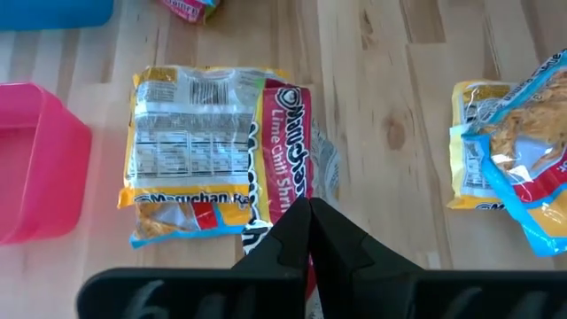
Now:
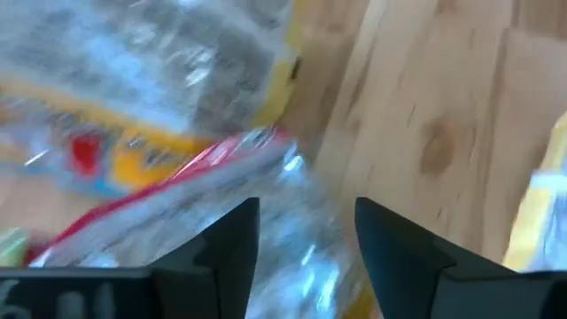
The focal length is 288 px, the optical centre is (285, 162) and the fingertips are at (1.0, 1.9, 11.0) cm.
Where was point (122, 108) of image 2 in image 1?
[224, 181]
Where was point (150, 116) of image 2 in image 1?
[238, 179]
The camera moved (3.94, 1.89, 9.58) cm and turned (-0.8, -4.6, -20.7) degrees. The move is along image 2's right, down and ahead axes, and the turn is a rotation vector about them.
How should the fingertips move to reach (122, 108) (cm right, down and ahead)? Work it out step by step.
In image 1: (224, 181)
Lens distortion: small
Without the rotation = (224, 181) rotated by (0.8, 4.6, 20.7) degrees = (245, 158)
Shift in x = 245 − 122 = 123 px
Pixels from centre = 245 − 285 = -40 px
Depth = (focal length × move right − pixels from centre × move ahead) ÷ shift = (288 × 3.94 − (-40) × 9.58) ÷ 123 = (1134.72 − (-383.2)) ÷ 123 = 1517.92 ÷ 123 = 12.3 cm
Right of the camera = (x − centre x) × depth ÷ focal length = (122 − 285) × 12.3 ÷ 288 = -7.0 cm
Down from the camera = (y − centre y) × depth ÷ focal length = (108 − 162) × 12.3 ÷ 288 = -2.3 cm
Offset = (right, down, depth) − fingertips = (-7.0, -2.3, 12.3) − (1.0, 1.9, 11.0) = (-8.0, -4.2, 1.3) cm
Between the fingers? no
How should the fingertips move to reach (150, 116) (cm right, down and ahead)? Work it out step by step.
In image 1: (238, 179)
Lens distortion: small
Without the rotation = (238, 179) rotated by (0.8, 4.6, 20.7) degrees = (259, 161)
Shift in x = 259 − 150 = 109 px
Pixels from centre = 259 − 285 = -26 px
Depth = (focal length × move right − pixels from centre × move ahead) ÷ shift = (288 × 3.94 − (-26) × 9.58) ÷ 109 = (1134.72 − (-249.08)) ÷ 109 = 1383.8 ÷ 109 = 12.7 cm
Right of the camera = (x − centre x) × depth ÷ focal length = (150 − 285) × 12.7 ÷ 288 = -6.0 cm
Down from the camera = (y − centre y) × depth ÷ focal length = (116 − 162) × 12.7 ÷ 288 = -2.0 cm
Offset = (right, down, depth) − fingertips = (-6.0, -2.0, 12.7) − (1.0, 1.9, 11.0) = (-7.0, -3.9, 1.7) cm
Between the fingers? no
